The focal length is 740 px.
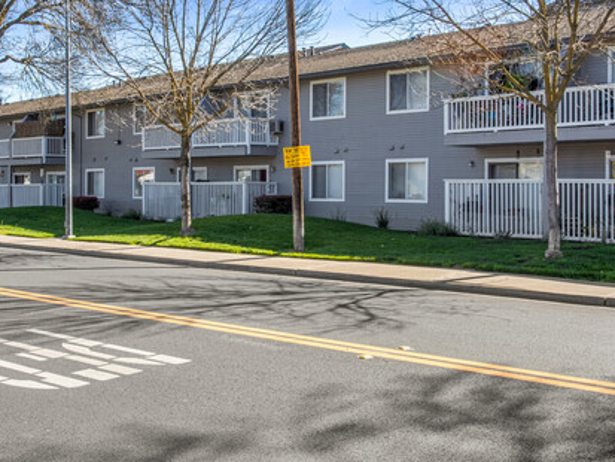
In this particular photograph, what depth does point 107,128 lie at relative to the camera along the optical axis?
33308 mm

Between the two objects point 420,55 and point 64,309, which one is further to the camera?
point 420,55

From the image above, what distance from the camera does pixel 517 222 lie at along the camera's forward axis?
18964mm

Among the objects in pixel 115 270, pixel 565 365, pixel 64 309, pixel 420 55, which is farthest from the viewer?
pixel 420 55

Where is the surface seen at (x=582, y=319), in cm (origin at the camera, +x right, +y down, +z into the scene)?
(341, 109, 928)

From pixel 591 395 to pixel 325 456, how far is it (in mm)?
2403

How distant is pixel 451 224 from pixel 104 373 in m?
15.1

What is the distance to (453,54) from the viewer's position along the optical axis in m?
16.4

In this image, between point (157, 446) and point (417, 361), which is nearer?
point (157, 446)

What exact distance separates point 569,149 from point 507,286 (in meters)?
10.0

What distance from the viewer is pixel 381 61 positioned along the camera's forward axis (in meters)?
23.6

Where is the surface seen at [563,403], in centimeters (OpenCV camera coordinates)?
(188, 126, 554)

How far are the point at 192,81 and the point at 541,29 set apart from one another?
991 cm

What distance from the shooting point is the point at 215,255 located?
17.4 meters

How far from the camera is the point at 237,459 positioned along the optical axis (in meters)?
4.46

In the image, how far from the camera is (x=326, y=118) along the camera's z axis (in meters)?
26.2

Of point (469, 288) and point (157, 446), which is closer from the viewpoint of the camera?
point (157, 446)

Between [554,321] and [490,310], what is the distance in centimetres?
99

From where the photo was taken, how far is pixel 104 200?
35358 mm

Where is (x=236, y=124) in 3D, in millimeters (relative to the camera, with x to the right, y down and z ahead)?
(-2647, -3943, 27301)

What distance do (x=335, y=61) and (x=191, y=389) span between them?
22.0 meters

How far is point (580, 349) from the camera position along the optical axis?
7.41 m

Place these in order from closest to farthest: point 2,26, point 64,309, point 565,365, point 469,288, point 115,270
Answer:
1. point 565,365
2. point 64,309
3. point 469,288
4. point 115,270
5. point 2,26
